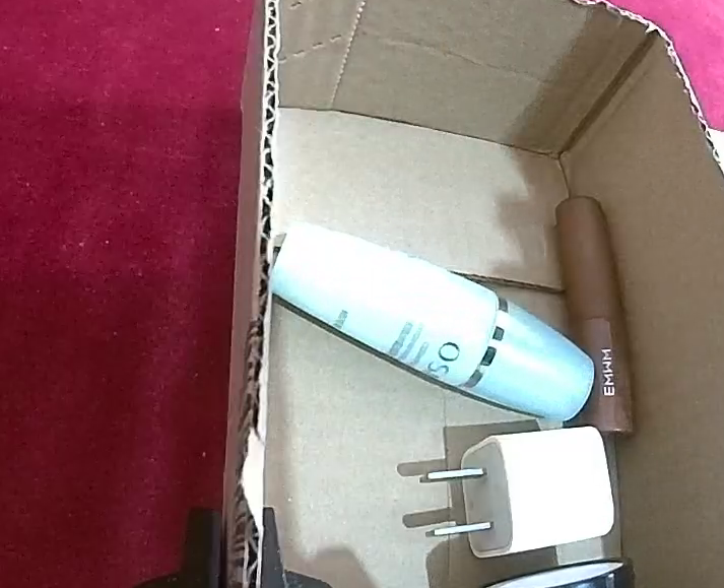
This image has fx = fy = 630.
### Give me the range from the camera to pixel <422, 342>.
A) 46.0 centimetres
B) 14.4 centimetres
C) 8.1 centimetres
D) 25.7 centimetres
B)

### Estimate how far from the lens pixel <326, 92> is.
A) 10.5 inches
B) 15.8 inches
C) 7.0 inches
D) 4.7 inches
C)

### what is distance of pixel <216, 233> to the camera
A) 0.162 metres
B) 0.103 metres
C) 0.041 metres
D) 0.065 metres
A)

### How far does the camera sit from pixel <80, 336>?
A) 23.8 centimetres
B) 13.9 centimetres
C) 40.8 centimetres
B)

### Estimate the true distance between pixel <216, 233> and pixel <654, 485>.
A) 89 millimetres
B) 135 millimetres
B)

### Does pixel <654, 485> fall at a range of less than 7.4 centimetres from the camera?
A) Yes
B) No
B)

